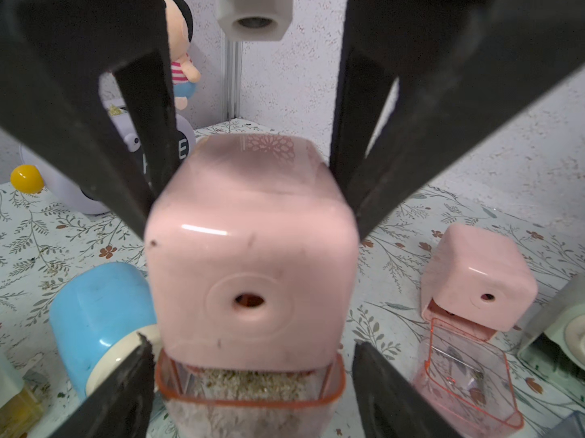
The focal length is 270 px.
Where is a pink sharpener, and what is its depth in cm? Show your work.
Location: (251, 280)
Endpoints: (151, 291), (351, 291)
Size in the image = 351 − 151 = 200 px
Actual size ≈ 4.9 cm
Distance from the camera = focal length × actual size ÷ size in the image = 270 × 4.9 ÷ 200 = 6.6 cm
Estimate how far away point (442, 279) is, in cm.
23.2
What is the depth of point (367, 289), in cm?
28.5
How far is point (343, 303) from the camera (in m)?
0.07
